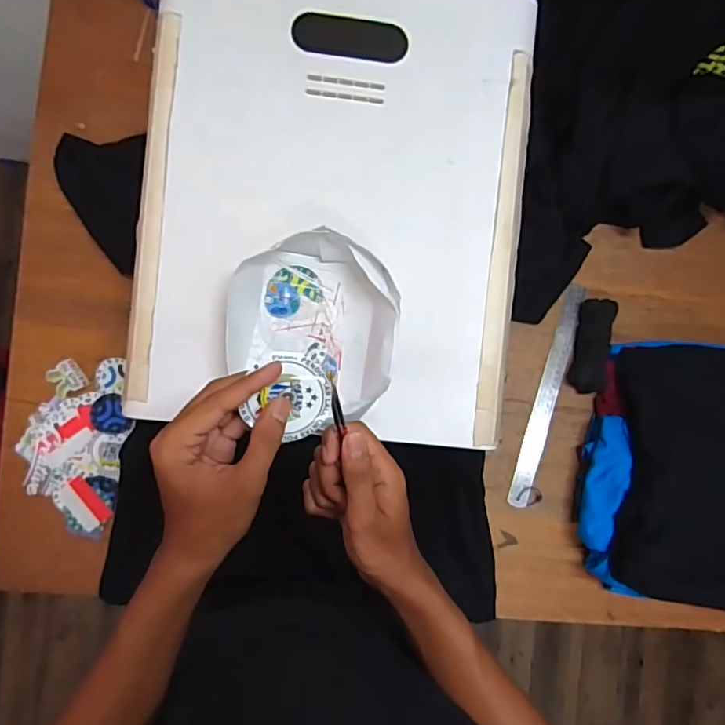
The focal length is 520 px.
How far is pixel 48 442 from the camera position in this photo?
0.655m

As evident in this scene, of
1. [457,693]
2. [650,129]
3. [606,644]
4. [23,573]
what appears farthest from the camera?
[606,644]

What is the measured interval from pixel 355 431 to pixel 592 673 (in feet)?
5.092

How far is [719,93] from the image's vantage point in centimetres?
68.2

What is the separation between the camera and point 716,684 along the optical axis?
1.469m

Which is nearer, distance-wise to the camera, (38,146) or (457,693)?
(457,693)

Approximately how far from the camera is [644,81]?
695 millimetres

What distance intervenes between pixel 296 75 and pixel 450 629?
0.565 m

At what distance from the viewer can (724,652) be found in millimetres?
1482

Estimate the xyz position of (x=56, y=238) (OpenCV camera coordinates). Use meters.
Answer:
(-0.398, -0.156, 0.700)

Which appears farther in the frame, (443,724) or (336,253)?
(336,253)

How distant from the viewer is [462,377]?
1.856 ft

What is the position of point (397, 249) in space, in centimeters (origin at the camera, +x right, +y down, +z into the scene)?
(3.6, -11.5, 57.1)

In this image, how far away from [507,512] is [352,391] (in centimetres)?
33.0

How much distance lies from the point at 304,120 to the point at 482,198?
0.206 metres

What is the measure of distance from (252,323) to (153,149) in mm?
211

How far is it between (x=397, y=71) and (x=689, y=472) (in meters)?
0.620

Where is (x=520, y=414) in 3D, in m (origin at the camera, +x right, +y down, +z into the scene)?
(0.224, 0.078, 0.740)

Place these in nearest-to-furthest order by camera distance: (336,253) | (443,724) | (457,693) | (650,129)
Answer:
1. (443,724)
2. (457,693)
3. (336,253)
4. (650,129)

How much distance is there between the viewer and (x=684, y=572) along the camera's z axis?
69.7cm

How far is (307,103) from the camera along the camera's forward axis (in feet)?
1.943

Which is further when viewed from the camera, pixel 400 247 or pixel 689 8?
pixel 689 8

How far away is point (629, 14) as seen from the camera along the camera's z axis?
713 millimetres
